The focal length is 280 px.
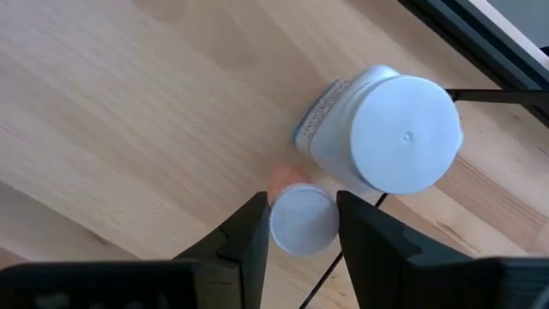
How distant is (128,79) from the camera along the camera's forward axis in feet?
0.492

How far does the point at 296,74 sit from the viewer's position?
0.534ft

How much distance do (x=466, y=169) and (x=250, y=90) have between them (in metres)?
0.185

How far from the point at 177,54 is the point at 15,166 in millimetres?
110

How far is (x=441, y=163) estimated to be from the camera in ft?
0.286

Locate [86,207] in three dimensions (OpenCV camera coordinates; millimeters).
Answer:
(-113, 30, 161)

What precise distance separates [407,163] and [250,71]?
0.106 meters

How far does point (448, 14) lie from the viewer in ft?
0.629

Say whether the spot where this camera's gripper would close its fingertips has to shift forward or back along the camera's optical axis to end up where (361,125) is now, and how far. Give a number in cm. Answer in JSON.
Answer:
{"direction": "back", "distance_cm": 2.6}

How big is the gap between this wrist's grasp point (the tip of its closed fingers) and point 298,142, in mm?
45

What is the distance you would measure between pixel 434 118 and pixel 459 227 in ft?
0.628

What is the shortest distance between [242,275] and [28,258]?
234 mm

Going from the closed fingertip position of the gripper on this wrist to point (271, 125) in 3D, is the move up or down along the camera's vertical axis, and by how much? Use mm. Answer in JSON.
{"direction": "up", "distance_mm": 36}

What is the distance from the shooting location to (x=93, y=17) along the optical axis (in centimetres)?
14.2

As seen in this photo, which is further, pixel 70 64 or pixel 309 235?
pixel 70 64

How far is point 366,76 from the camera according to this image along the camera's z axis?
0.333 feet

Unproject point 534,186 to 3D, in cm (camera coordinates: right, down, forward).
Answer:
(21.4, 2.6, 23.1)

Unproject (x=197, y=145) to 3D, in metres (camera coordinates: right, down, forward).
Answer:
(-0.048, -0.006, 0.162)

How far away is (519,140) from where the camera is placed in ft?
0.732

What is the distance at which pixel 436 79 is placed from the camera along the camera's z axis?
0.684ft

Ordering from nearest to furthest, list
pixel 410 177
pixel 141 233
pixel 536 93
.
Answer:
pixel 410 177
pixel 536 93
pixel 141 233

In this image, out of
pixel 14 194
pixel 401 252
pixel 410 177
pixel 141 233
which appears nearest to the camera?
pixel 401 252

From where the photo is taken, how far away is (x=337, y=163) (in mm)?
102

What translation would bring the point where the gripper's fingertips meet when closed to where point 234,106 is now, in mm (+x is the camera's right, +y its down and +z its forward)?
(-37, -47, 52)

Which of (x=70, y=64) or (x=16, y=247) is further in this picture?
(x=16, y=247)

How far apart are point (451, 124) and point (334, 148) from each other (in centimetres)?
3.7

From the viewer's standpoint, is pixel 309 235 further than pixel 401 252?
Yes
